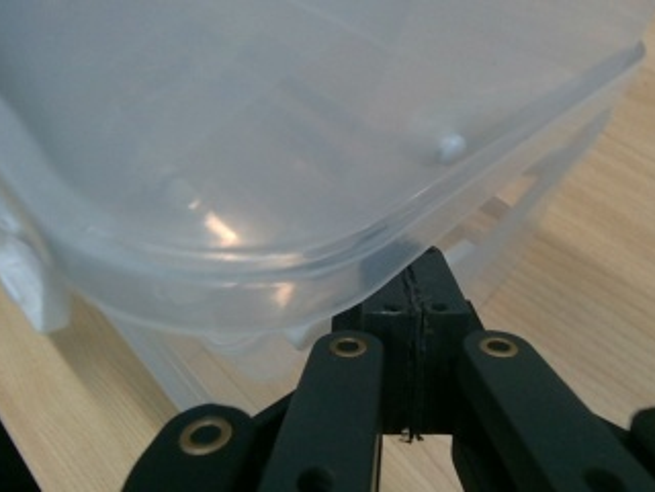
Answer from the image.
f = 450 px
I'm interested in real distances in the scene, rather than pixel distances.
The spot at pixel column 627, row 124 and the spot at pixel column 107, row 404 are 342 millimeters apart.
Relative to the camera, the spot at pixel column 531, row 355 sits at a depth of 67 millimeters.
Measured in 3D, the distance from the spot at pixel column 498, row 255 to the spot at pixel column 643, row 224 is 84 millimeters.
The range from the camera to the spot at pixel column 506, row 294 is 224 millimeters.
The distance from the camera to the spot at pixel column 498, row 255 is 235 millimeters.
